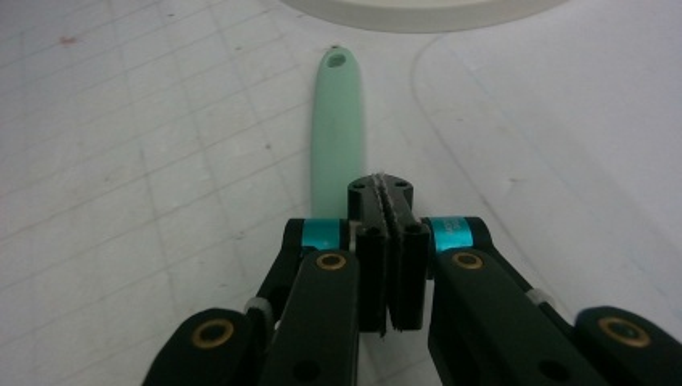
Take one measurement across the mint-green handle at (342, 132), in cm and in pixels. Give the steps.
Actual span ≈ 1.8 cm
Edge pixels: (312, 132), (362, 132)
Span in pixels = 362 − 312 = 50 px
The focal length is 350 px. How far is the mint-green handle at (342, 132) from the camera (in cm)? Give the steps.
Depth = focal length × actual span / span in pixels = 350 × 1.8 / 50 = 12.6 cm
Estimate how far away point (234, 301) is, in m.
0.108
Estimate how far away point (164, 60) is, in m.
0.157
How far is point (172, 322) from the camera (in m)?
0.108
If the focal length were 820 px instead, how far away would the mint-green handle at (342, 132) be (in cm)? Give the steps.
Depth = focal length × actual span / span in pixels = 820 × 1.8 / 50 = 29.5 cm
